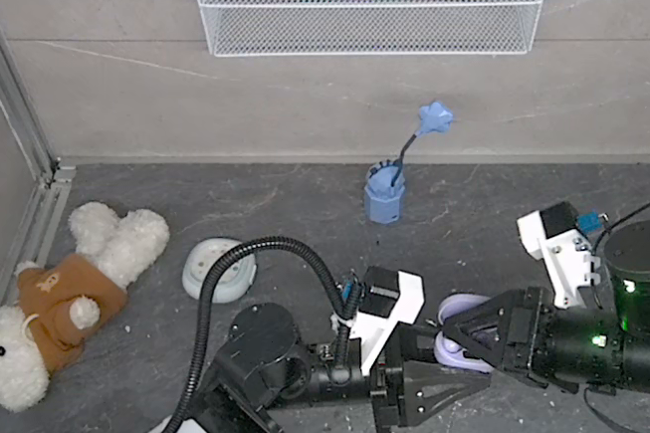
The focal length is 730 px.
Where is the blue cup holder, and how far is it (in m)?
(386, 180), 1.088 m
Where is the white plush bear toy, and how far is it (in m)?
(117, 248), 0.986 m
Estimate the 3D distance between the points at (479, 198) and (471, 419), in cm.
39.6
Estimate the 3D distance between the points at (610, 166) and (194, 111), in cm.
70.5
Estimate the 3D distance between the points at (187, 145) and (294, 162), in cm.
18.8
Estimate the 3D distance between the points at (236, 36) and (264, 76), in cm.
15.9
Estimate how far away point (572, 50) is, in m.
1.100
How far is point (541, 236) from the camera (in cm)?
59.2
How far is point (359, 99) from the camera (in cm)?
117.3
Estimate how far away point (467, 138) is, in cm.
123.9
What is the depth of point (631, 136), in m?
1.246
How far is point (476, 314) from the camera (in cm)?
59.7
